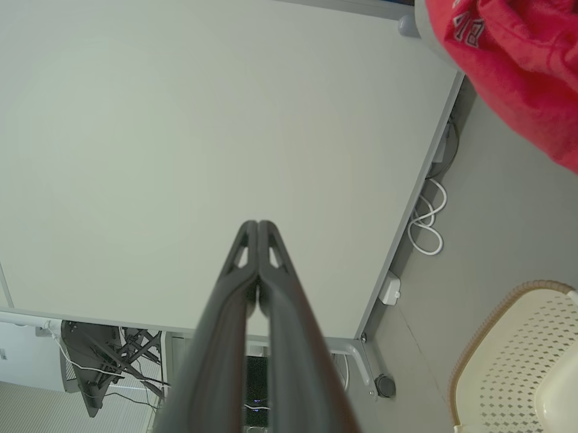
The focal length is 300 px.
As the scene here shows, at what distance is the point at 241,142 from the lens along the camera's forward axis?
0.70 metres

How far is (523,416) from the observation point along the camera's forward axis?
18.87 inches

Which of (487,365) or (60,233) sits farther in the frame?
(60,233)

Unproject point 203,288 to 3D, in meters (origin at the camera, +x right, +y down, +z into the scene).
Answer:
(-0.271, 0.226, 0.900)

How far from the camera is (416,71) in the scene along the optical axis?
0.67 m

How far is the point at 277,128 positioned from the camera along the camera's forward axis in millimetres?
699

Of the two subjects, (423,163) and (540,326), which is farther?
(423,163)

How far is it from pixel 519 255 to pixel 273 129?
56.2 centimetres

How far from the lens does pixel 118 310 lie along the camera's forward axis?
3.005ft

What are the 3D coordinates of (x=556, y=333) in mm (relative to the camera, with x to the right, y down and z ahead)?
(385, 169, 439)

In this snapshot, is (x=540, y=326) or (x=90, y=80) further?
(x=90, y=80)

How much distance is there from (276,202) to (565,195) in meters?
0.57

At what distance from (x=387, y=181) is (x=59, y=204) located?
2.895 feet

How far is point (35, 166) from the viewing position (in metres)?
0.68

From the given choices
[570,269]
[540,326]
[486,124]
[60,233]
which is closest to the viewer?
[540,326]

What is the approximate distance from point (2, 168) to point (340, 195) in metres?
0.89

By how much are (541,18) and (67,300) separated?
118.1 centimetres

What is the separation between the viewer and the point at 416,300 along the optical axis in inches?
34.42

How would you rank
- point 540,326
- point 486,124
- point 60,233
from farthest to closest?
point 60,233 > point 486,124 > point 540,326

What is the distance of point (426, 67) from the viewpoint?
0.67 m

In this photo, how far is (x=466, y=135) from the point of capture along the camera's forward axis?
0.74 meters

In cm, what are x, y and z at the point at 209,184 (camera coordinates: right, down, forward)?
(-20.9, -8.2, 74.7)

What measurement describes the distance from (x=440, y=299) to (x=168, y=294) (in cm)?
78.0
